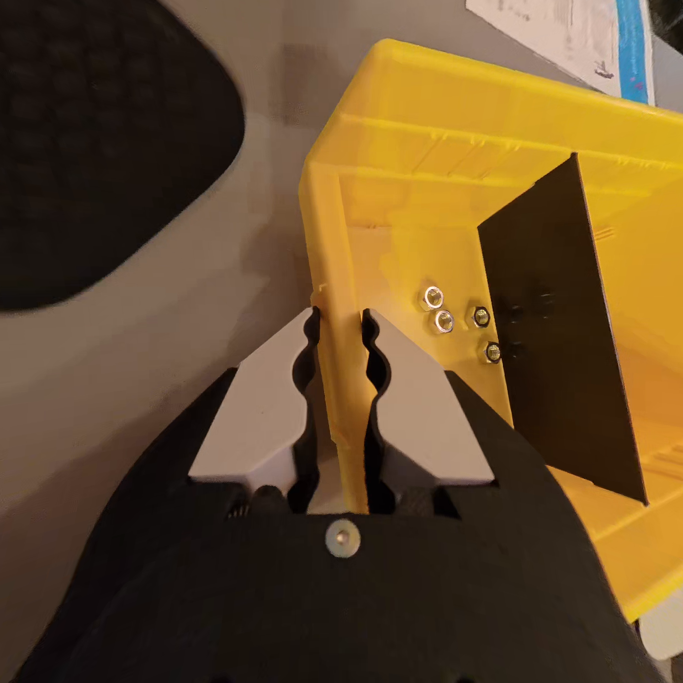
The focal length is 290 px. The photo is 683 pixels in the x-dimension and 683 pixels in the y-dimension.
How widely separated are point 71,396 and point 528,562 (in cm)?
19.0

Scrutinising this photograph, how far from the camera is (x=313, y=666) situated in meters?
0.037

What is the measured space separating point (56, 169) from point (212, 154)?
72 millimetres

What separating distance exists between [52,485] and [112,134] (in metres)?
0.173

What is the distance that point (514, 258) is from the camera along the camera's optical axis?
0.672 feet

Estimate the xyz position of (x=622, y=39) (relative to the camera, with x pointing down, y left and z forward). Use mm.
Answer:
(-360, -335, 341)

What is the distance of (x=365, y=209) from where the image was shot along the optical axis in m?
0.179

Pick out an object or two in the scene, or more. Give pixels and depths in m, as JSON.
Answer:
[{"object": "black divider", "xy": [554, 332], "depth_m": 0.186}, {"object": "yellow plastic bin", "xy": [406, 129], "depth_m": 0.131}, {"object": "grey table", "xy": [221, 295], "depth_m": 0.169}, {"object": "black textured mat", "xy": [92, 148], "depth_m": 0.139}, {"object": "blue strip", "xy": [632, 50], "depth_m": 0.346}]

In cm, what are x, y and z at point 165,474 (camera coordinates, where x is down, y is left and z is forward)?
(2.9, 3.9, 6.3)

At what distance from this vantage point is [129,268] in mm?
155

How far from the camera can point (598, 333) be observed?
16.3 cm

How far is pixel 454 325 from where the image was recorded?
0.216 m

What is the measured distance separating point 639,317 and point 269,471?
335mm

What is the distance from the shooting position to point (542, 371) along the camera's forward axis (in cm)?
19.8

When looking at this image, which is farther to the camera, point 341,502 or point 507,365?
point 507,365

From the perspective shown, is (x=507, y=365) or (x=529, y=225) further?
(x=507, y=365)

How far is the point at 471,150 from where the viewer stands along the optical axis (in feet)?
0.492

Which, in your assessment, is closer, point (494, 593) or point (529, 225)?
point (494, 593)
